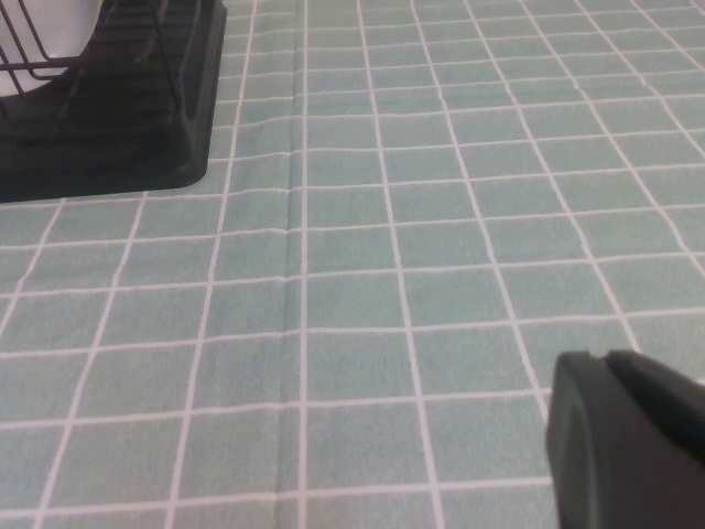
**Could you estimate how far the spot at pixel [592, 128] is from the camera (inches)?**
Roughly 16.5 inches

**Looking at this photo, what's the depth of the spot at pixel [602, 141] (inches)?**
Roughly 16.1 inches

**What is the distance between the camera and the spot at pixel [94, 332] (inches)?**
Roughly 12.1 inches

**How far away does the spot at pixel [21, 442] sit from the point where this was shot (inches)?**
Roughly 10.3 inches

